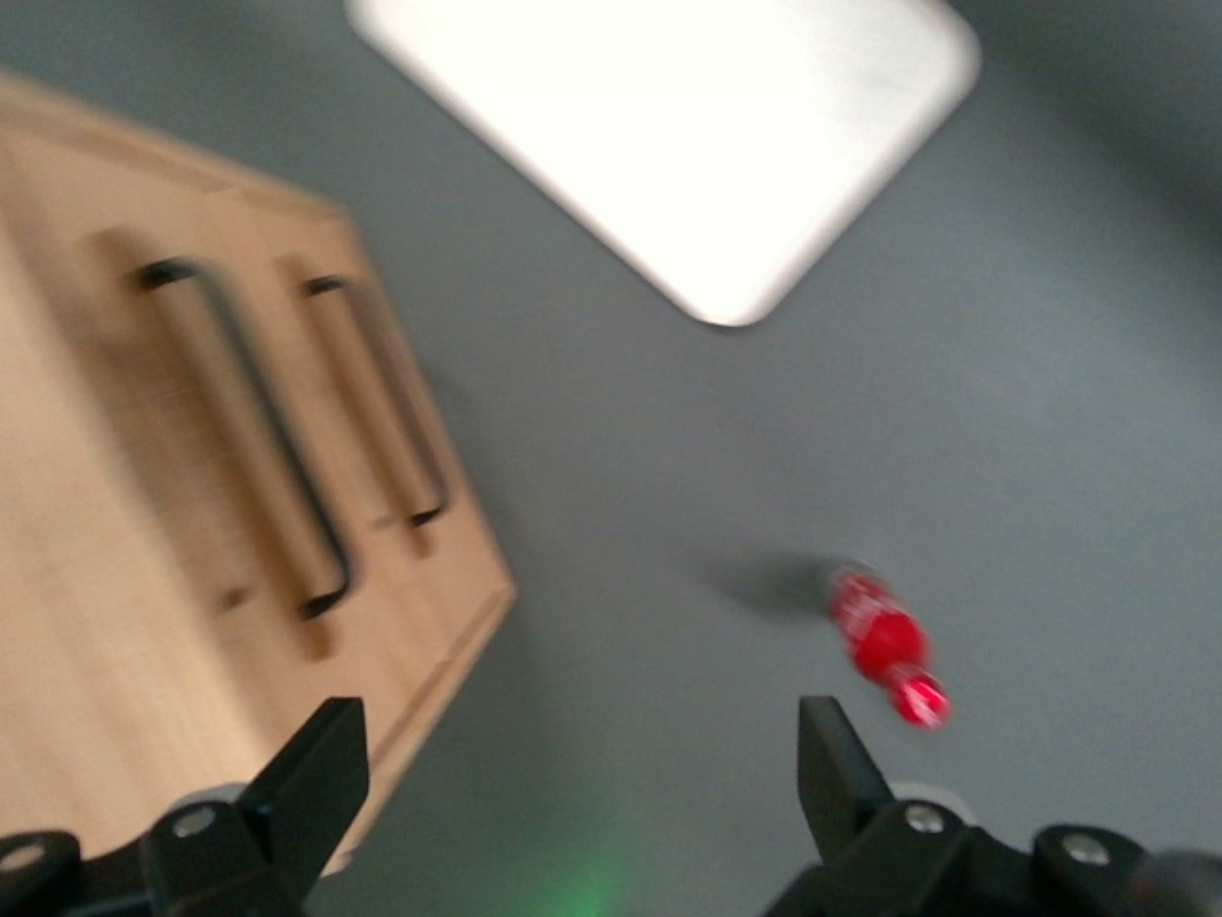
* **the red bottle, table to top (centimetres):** 18.0
